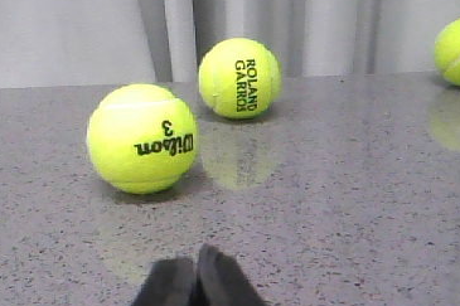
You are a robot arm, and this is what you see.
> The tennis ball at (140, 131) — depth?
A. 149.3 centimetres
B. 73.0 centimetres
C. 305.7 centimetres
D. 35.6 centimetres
D. 35.6 centimetres
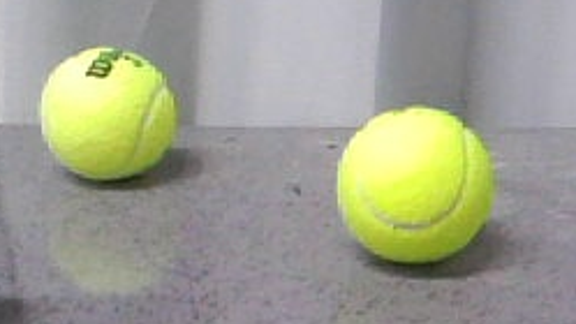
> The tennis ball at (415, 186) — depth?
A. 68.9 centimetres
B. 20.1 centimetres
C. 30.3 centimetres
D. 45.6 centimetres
D. 45.6 centimetres
